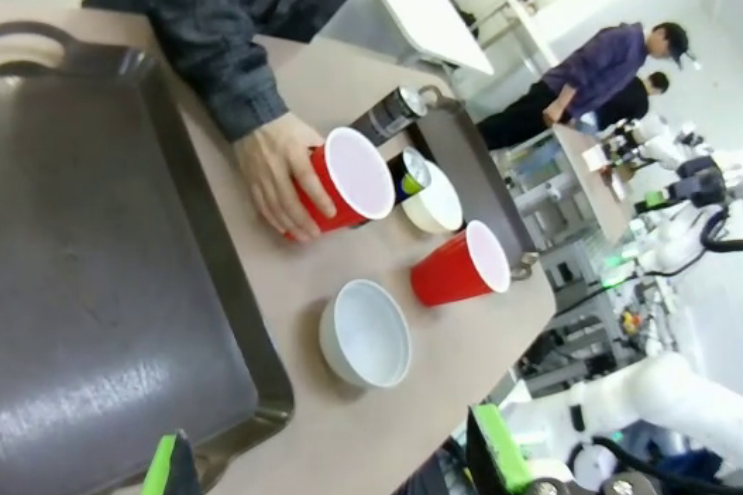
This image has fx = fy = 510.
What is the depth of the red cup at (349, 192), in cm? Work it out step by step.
True span ≈ 8.7 cm
Endpoints: (322, 147), (366, 219)
Span in pixels = √((366 − 322)² + (219 − 147)²) = 84 px
Distance = focal length × true span ÷ span in pixels = 510 × 8.7 ÷ 84 = 52.8 cm
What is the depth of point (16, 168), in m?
0.35
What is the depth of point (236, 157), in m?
0.56
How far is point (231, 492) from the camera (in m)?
0.40
